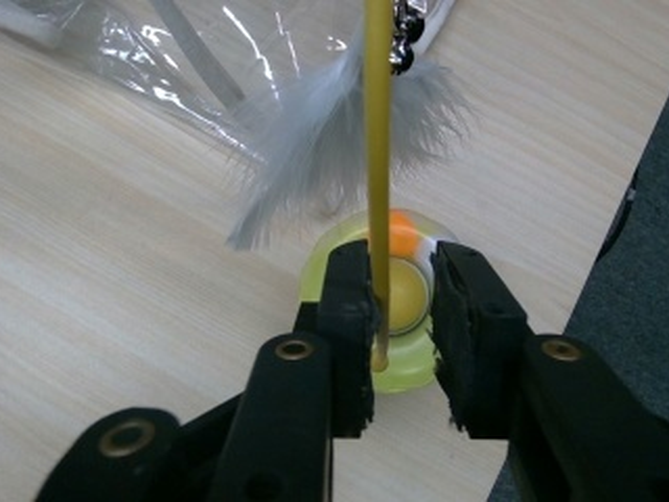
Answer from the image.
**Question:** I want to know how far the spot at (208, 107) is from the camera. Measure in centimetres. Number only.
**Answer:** 28.1

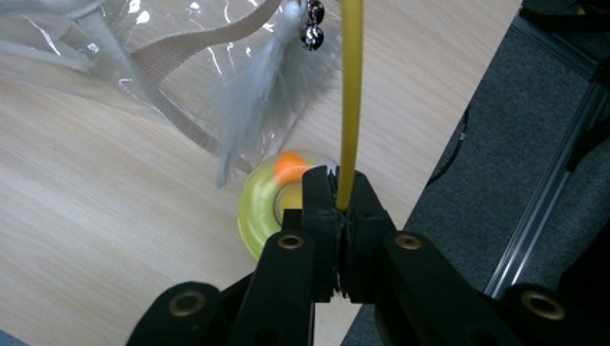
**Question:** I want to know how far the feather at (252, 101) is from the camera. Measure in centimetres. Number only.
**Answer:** 31.6

